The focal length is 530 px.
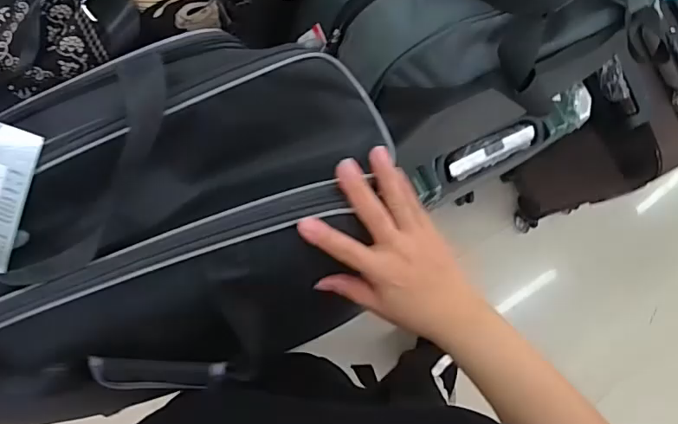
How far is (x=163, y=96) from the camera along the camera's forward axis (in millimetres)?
353

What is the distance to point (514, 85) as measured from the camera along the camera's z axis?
454mm

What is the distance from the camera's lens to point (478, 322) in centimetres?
38.4

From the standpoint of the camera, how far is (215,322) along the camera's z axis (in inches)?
15.52

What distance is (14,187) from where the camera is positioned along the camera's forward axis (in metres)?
0.349

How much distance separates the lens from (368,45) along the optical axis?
1.489 ft

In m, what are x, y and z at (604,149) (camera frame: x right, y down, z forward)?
(0.483, -0.120, 0.875)

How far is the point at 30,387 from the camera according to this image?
382 mm

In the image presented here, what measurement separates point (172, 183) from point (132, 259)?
0.083 m

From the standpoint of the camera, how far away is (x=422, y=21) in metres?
0.440

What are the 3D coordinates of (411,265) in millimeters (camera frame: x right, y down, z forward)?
(55, 40, 399)

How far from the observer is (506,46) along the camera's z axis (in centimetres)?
46.2

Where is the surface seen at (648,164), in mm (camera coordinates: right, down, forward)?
(554, -94, 828)
